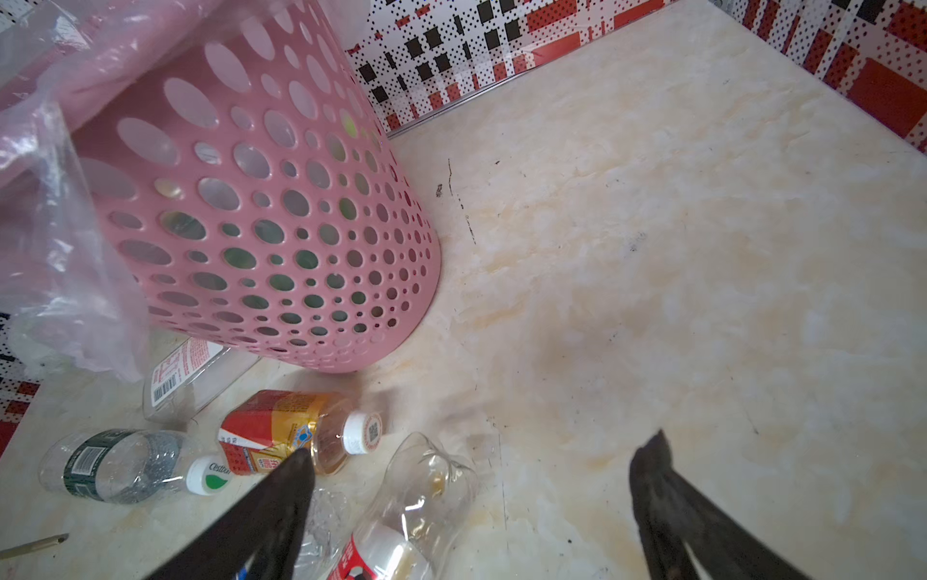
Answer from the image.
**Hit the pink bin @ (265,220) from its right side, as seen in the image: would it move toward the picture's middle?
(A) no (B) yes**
(A)

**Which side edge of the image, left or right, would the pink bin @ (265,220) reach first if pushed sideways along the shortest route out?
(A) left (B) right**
(A)

